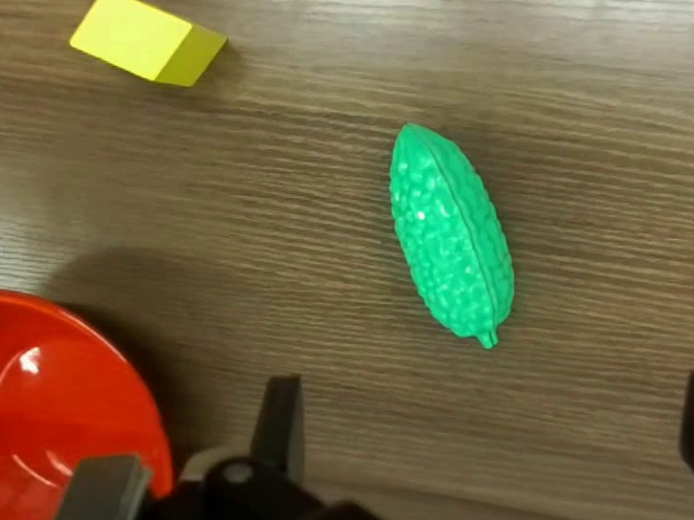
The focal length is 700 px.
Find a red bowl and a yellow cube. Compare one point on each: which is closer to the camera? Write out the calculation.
Red bowl: pixel (11, 440), depth ~ 37.4 cm
Yellow cube: pixel (146, 38), depth ~ 29.9 cm
Comparison: 29.9 < 37.4
Closer to the camera: yellow cube
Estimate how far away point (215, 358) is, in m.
0.353
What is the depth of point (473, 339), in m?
0.329
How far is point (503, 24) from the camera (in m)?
0.295
